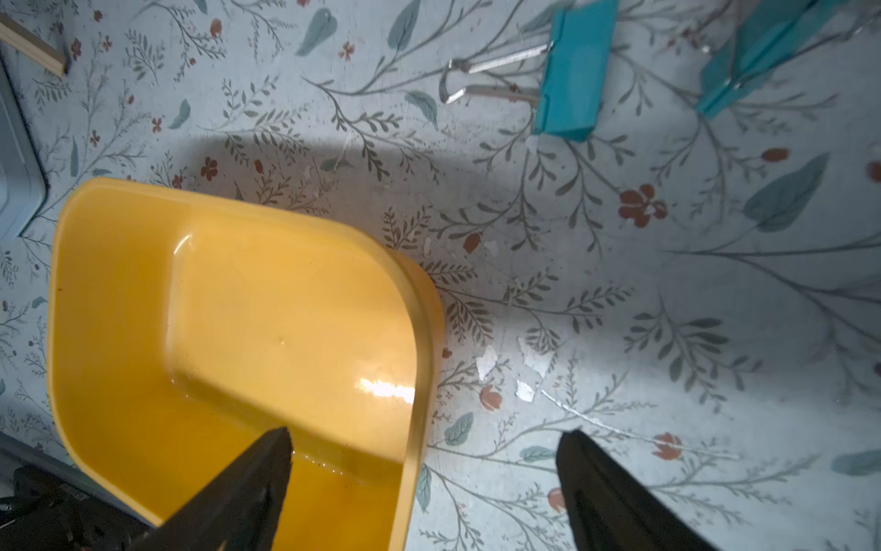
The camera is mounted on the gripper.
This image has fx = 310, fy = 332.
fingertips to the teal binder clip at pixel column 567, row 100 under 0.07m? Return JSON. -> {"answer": false}
